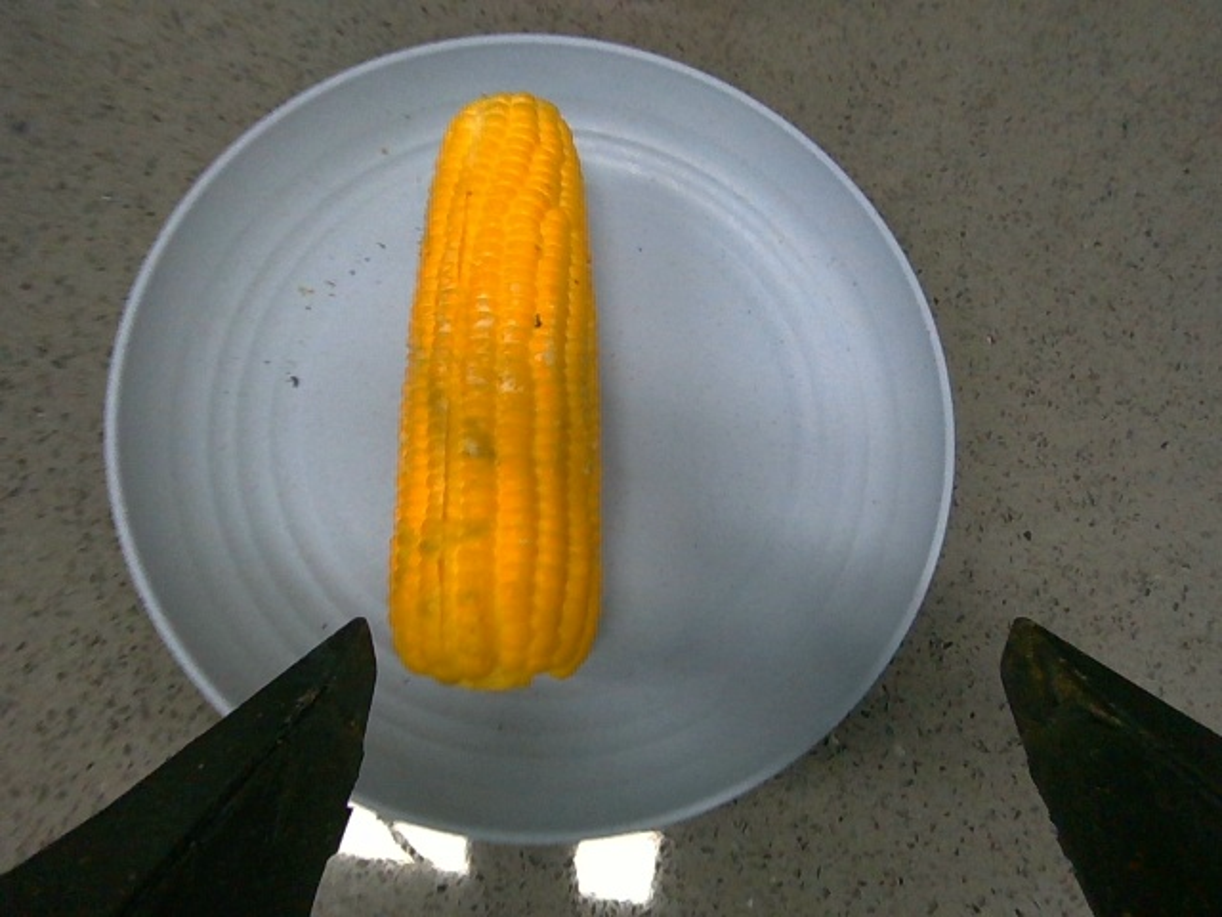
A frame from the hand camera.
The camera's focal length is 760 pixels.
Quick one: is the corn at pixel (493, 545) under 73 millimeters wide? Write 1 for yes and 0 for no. 1
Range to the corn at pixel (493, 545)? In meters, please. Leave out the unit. 0.165
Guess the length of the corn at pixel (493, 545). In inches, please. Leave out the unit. 5.9
